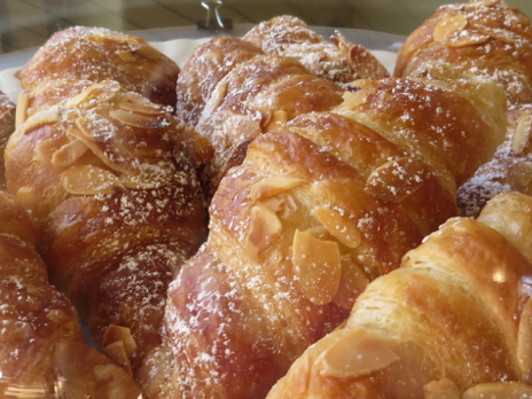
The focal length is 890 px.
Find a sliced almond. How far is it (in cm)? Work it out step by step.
Location: (357, 354)
Opposite edges: (320, 364), (393, 345)
Apparent span = √((393 - 320)² + (364 - 345)²) = 75 px
Actual span ≈ 1.9 cm
Depth = focal length · actual span / apparent span = 890 · 1.9 / 75 = 22.5 cm
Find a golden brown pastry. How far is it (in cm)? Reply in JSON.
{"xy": [446, 349], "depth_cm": 22.6}
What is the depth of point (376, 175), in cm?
25.5
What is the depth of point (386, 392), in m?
0.22
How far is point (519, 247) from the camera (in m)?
0.24
